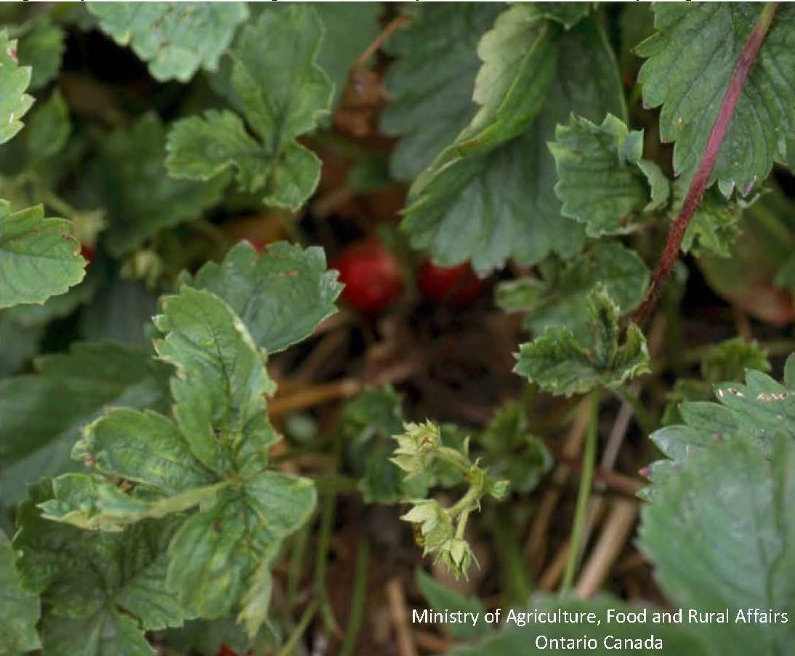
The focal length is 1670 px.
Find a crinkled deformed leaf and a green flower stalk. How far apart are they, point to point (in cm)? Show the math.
Crinkled deformed leaf: at (197, 465), depth ≈ 39.0 cm
Green flower stalk: at (432, 512), depth ≈ 39.2 cm
Gap in the image plane ≈ 5.6 cm
Depth gap = 39.2 − 39.0 = 0.2 cm
Total distance = √(gap in the image plane² + depth gap²) = √(5.6² + 0.2²) = 5.6 cm
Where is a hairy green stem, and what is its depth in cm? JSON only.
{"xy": [583, 497], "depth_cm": 45.1}
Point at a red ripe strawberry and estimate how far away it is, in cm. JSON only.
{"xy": [369, 276], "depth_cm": 54.7}
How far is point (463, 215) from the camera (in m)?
0.458
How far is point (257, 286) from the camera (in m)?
0.432
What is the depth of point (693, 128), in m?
0.413
